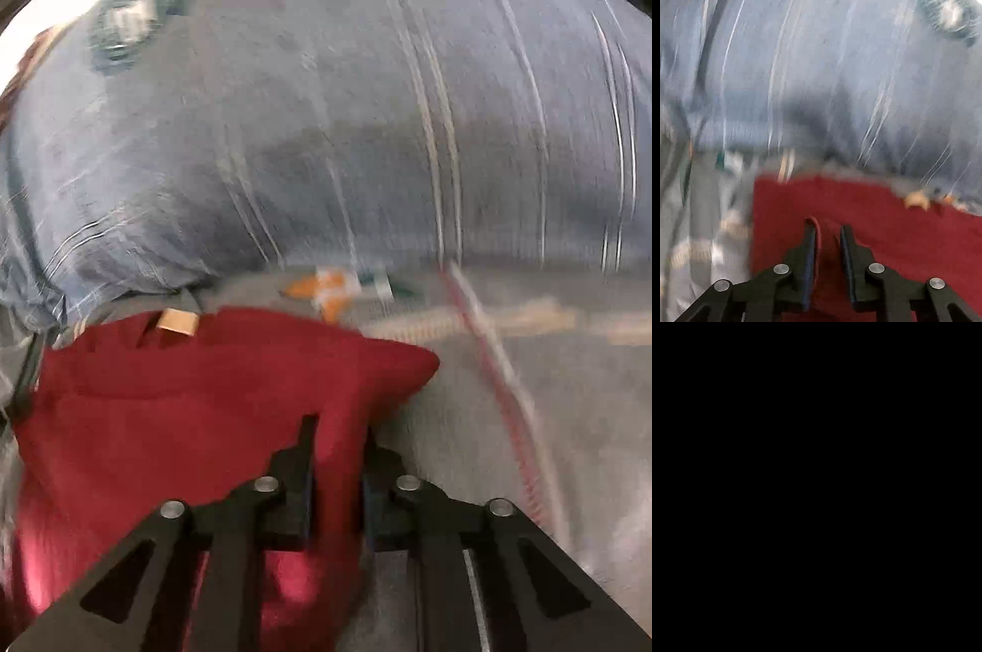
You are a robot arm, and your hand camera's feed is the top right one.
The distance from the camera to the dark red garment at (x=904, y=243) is 18 cm.
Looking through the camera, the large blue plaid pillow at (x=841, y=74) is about 24 cm away.
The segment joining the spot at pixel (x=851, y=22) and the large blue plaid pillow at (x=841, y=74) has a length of 8 cm.
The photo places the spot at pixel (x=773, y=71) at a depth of 23 cm.
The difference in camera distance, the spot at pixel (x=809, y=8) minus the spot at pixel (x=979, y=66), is -4 cm.
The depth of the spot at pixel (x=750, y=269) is 14 cm.
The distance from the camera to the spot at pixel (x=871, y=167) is 30 cm.
